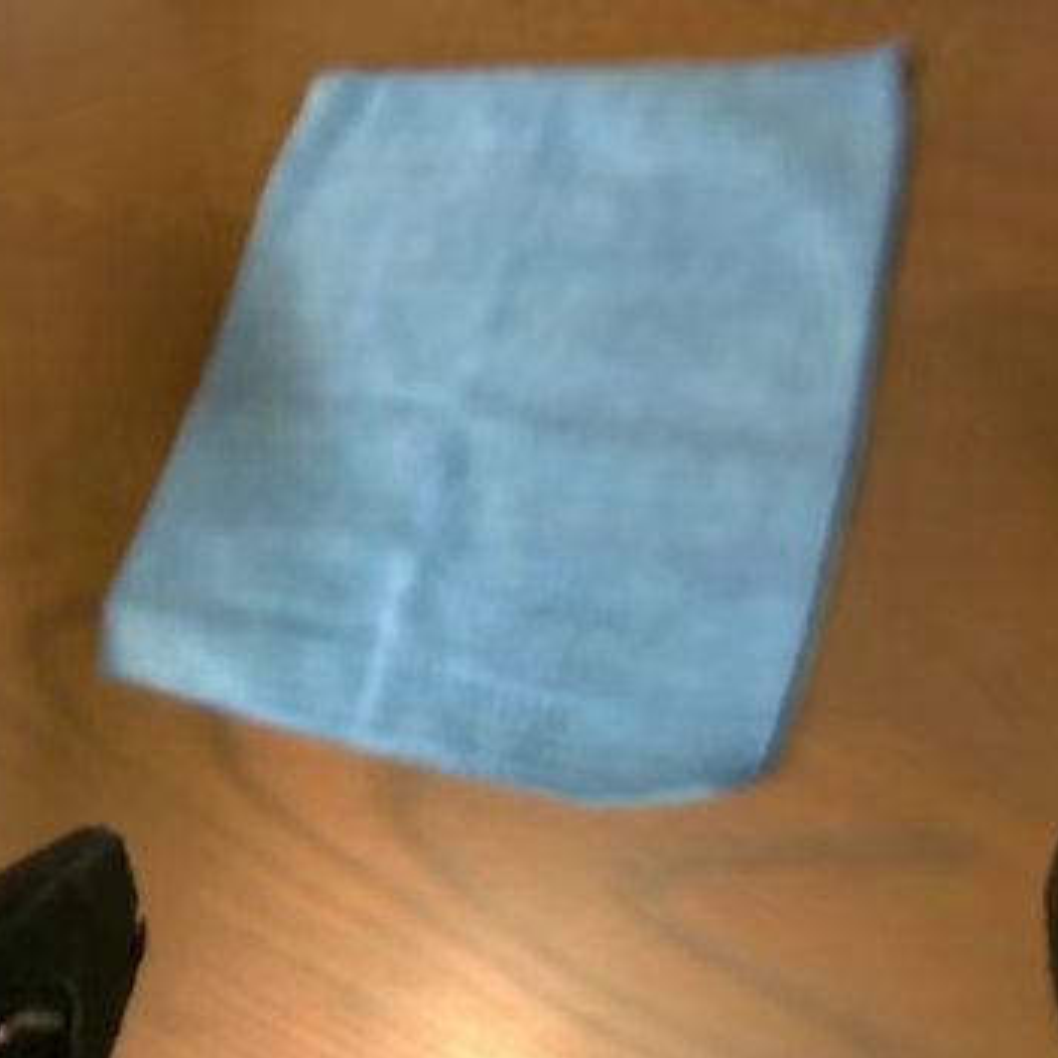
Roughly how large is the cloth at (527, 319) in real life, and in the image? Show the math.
True span ≈ 29.4 cm
Endpoints: (427, 762), (585, 69)
Apparent span = sqrt((585 - 427)^2 + (762 - 69)^2) = 711 px
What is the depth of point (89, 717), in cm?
41.8
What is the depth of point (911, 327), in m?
0.334
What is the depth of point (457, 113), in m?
0.439
